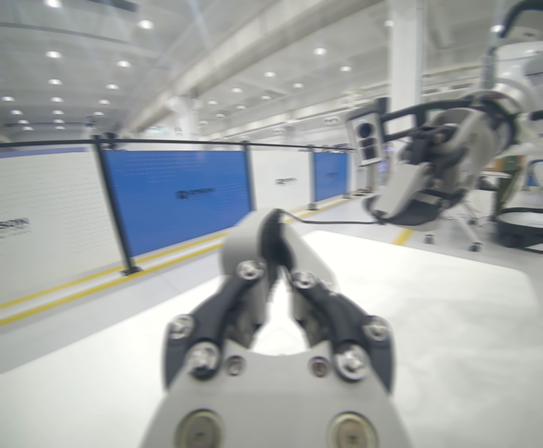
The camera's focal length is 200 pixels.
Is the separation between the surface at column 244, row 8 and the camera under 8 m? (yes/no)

Yes.

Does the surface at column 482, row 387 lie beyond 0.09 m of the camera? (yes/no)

Yes.

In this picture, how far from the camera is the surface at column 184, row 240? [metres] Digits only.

2.13

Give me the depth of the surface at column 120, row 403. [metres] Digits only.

0.22

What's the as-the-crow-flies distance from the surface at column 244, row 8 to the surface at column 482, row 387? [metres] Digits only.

4.89

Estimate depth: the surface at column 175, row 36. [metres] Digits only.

3.47

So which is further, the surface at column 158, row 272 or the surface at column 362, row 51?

surface at column 362, row 51

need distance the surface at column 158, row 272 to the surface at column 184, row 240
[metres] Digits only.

0.44

